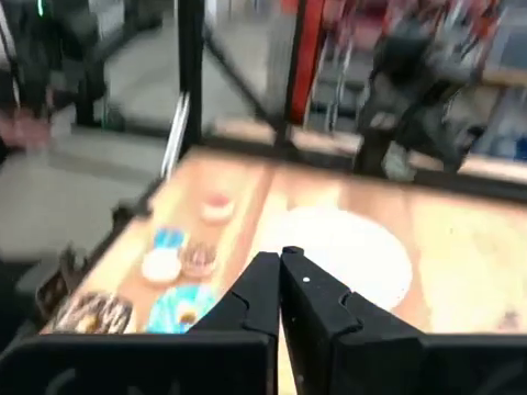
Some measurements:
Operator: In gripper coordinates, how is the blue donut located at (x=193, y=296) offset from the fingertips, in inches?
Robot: left: 2.6, down: 7.1, forward: 9.0
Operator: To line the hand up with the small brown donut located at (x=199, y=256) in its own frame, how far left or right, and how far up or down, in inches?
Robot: left: 2.7, down: 6.7
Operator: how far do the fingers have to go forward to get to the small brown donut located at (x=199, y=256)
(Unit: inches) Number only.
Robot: 12.0
